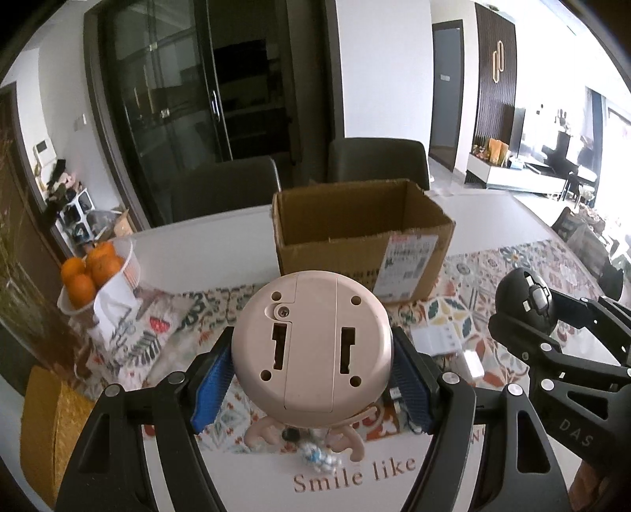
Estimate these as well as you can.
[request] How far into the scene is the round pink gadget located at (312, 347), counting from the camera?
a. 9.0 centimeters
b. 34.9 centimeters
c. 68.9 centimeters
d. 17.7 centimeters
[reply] a
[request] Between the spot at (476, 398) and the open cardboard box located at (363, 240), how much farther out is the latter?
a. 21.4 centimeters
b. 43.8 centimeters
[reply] a
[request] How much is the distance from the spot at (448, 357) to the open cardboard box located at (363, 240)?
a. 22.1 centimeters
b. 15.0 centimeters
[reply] a
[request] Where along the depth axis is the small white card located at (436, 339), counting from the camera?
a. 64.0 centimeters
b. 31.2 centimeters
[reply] b
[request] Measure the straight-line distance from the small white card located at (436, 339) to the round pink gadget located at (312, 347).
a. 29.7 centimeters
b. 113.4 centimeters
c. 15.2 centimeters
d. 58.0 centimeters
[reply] a
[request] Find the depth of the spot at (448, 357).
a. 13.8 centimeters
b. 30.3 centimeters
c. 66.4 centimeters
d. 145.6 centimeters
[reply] b
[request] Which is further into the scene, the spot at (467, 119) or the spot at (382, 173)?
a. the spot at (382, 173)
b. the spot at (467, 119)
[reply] b
